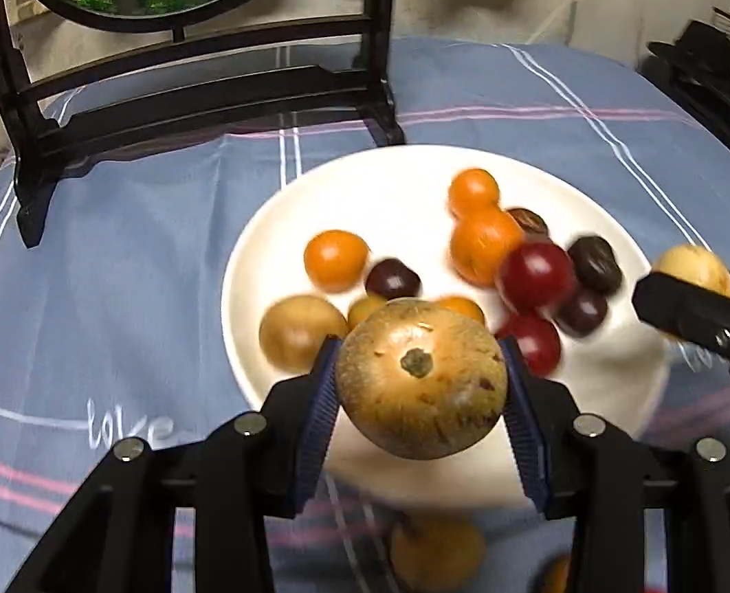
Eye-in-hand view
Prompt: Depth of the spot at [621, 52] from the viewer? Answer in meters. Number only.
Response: 0.94

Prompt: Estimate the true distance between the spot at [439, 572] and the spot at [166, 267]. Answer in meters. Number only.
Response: 0.24

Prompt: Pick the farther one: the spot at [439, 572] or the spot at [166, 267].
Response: spot at [166, 267]

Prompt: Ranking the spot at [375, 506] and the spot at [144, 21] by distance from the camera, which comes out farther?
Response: spot at [144, 21]

